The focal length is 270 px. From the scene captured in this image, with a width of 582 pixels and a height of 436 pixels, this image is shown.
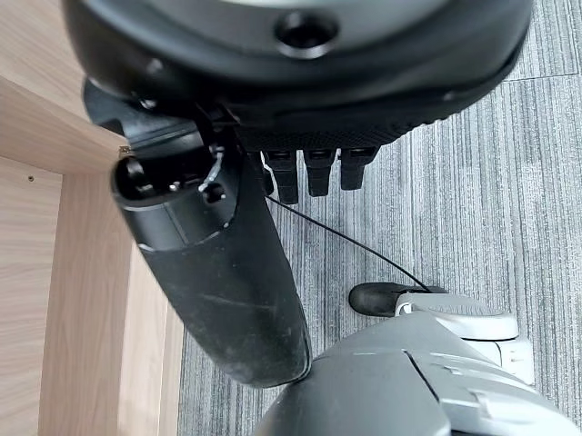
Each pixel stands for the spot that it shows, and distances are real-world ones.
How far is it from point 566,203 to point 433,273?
268 mm

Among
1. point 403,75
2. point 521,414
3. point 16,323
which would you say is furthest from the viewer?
point 16,323

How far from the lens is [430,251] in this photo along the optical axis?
21.12 inches

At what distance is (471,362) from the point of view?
0.111 metres

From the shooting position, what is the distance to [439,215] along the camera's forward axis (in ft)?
1.778

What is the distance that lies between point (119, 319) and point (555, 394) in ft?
2.450

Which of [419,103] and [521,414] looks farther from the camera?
[521,414]

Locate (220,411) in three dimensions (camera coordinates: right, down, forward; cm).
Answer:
(-13.7, 36.2, 54.3)

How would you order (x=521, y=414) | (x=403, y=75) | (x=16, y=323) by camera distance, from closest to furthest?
(x=403, y=75) → (x=521, y=414) → (x=16, y=323)

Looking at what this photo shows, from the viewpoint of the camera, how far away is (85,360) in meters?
0.453

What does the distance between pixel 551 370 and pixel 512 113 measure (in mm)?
479

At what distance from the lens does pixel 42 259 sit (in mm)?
486

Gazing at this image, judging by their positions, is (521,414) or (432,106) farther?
(521,414)

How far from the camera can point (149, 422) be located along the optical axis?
45.8 centimetres

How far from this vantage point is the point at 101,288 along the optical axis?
46.2 cm

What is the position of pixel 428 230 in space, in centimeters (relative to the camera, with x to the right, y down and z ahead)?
(27.4, 0.5, 54.2)

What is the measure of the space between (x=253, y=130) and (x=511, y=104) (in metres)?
0.696

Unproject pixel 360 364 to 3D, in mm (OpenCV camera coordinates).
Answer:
(29, 56, 112)

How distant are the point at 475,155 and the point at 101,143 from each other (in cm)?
65.5

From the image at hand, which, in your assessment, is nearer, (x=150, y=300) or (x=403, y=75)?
(x=403, y=75)

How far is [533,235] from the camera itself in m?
0.505

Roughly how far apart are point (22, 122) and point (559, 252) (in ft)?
2.717

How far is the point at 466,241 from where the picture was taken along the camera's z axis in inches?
20.76
